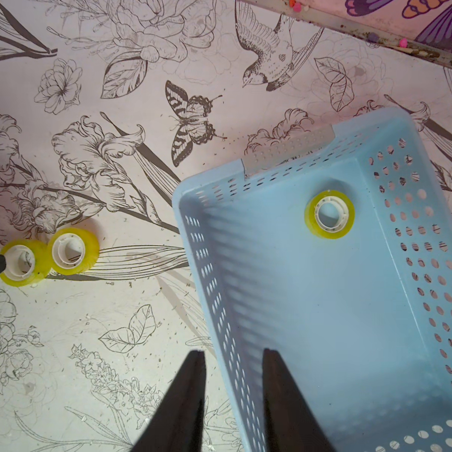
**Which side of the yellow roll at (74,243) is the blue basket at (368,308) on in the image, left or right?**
right

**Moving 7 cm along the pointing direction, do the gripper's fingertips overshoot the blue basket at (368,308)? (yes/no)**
no

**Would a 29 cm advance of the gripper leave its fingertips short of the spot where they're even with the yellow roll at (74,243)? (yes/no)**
no

